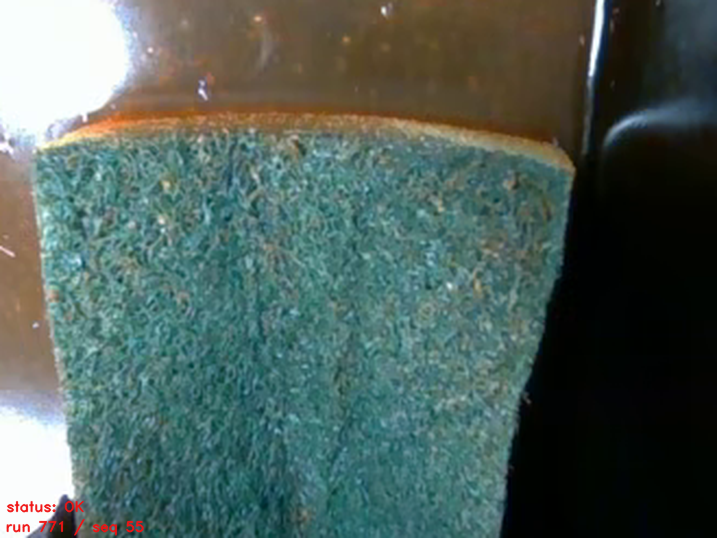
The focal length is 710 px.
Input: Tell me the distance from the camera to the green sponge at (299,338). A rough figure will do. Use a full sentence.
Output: In this image, the depth of the green sponge at (299,338) is roughly 8cm.
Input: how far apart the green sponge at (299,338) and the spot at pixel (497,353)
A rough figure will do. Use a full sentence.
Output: The spot at pixel (497,353) lies at a distance from the green sponge at (299,338) of about 2cm.
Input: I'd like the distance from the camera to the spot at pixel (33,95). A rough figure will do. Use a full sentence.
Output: The estimated depth of the spot at pixel (33,95) from the camera is 9cm.
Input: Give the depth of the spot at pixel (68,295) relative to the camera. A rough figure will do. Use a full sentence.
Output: The image puts the spot at pixel (68,295) at a depth of 8cm.
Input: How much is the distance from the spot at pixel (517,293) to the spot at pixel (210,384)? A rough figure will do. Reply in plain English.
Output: Straight-line distance, the spot at pixel (517,293) to the spot at pixel (210,384): 4cm.
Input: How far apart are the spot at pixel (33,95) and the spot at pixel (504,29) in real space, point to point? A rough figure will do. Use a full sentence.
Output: Measured point to point, the spot at pixel (33,95) and the spot at pixel (504,29) are 6cm apart.
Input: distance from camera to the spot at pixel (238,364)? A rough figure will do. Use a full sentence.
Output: The spot at pixel (238,364) lies at roughly 8cm from the camera.
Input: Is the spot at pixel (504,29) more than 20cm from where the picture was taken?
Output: No.
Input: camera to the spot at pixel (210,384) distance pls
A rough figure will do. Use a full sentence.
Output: The spot at pixel (210,384) has a depth from the camera of 8cm.
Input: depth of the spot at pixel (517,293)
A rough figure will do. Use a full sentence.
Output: By my estimate, the spot at pixel (517,293) is 8cm from the camera.
